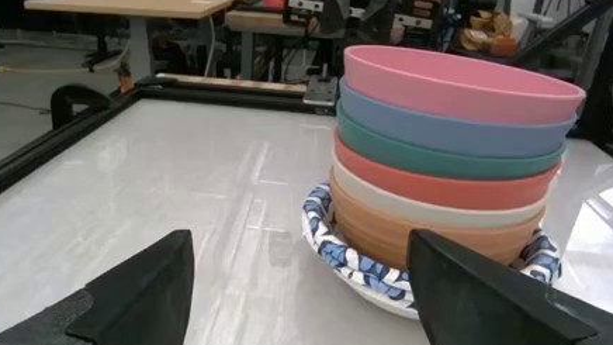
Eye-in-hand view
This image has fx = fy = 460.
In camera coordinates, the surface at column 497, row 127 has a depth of 0.26 m.
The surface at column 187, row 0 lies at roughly 2.20 m from the camera.
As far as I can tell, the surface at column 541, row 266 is 0.31 m from the camera.
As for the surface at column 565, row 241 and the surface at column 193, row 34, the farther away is the surface at column 193, row 34.
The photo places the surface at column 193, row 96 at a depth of 0.80 m.
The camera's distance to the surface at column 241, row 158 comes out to 0.59 m.
